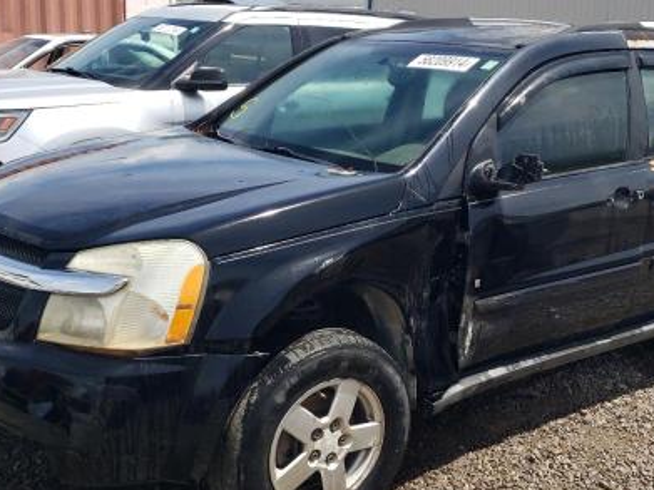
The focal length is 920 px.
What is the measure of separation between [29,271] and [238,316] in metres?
0.65

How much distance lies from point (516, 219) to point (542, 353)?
2.17ft

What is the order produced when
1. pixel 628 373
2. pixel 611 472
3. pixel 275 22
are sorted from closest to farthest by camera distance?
pixel 611 472 < pixel 628 373 < pixel 275 22

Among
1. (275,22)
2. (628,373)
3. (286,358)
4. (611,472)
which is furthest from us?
(275,22)

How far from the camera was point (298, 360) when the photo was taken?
292 cm

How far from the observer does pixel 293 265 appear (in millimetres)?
2920

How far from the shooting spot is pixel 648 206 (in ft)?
13.1

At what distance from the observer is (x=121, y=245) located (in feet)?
9.28

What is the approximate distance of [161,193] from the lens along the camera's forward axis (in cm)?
313

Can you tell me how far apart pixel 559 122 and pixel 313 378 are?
158cm

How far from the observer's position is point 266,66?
7067 millimetres

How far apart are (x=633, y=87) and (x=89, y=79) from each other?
4.08m

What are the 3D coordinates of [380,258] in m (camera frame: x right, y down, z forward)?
(0.18, 0.05, 3.13)

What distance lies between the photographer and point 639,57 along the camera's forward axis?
13.5ft

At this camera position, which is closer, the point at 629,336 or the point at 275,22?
the point at 629,336

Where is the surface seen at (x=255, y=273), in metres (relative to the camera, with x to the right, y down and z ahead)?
(-0.22, 0.09, 2.85)

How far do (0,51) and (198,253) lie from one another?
8.59 metres

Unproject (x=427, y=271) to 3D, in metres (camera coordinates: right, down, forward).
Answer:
(0.36, 0.10, 3.27)

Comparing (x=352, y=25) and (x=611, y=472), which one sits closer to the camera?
(x=611, y=472)

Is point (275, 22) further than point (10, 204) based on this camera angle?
Yes

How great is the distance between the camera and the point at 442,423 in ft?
13.4

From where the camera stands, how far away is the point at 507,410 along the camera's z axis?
4239 mm

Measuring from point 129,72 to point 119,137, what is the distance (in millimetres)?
2766
